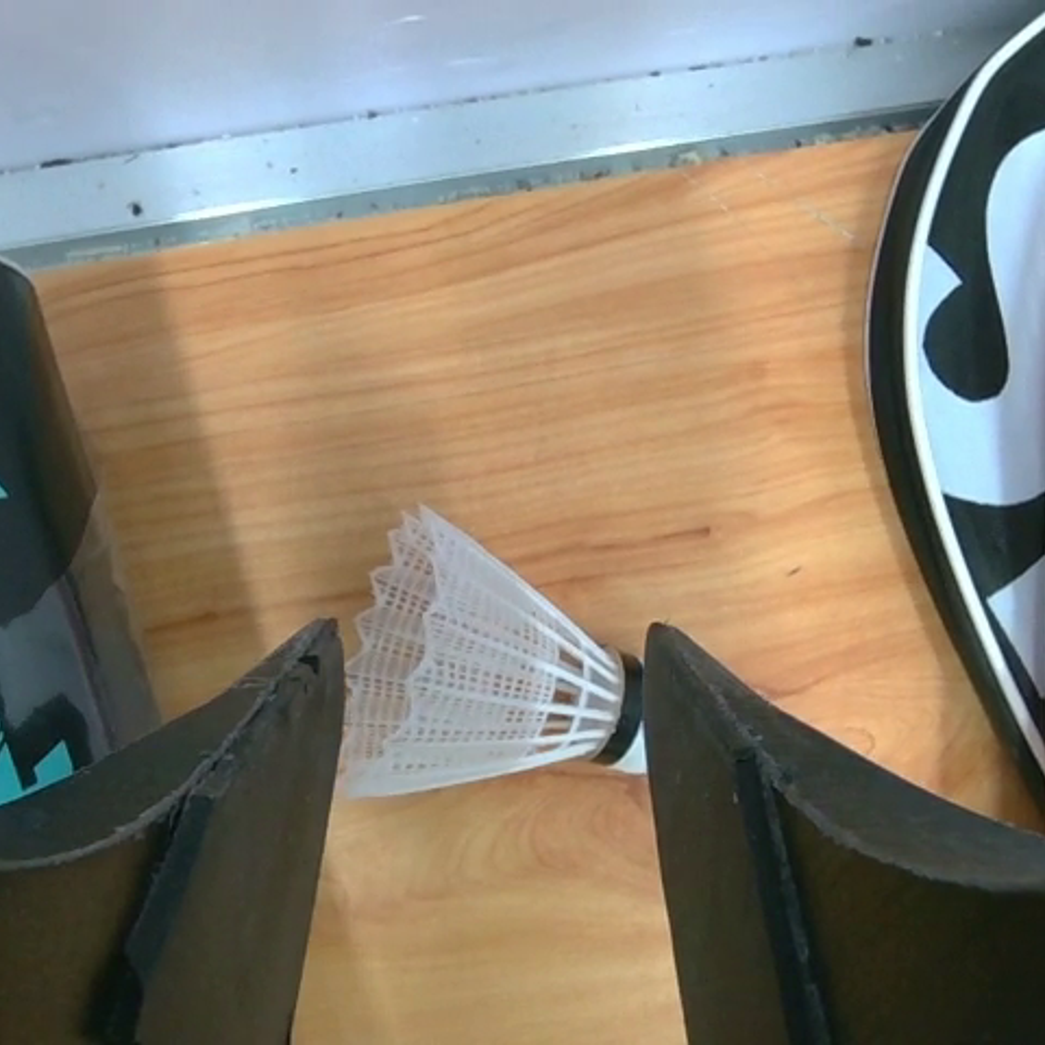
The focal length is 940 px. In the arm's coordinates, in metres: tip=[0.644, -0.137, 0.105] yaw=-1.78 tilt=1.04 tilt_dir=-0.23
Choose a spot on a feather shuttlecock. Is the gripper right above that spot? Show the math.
Feather shuttlecock: pixel (493, 695)
Going straight down, the gripper lands at: (485, 646)
Error right in the picture ≈ 0.002 m
Error up in the picture ≈ -0.009 m
Picture right, in the arm's axes = (cos(yaw), sin(yaw)) = (cos(-1.78), sin(-1.78)) = (-0.208, -0.978)
Picture up, in the arm's axes = (-sin(yaw), cos(yaw)) = (0.978, -0.208)
Move = error right × picture right + error up × picture up = 0.002 × (-0.208, -0.978) + (-0.009) × (0.978, -0.208) = (-0.009, 0.000) m
New position = tip + move = (0.644, -0.137) + (-0.009, 0.000) = (0.635, -0.137) m
Length of the move = √((-0.009)² + 0.000²) = 0.009 m
Lined up (within 0.02 m)? 0.009 < 0.02, so yes
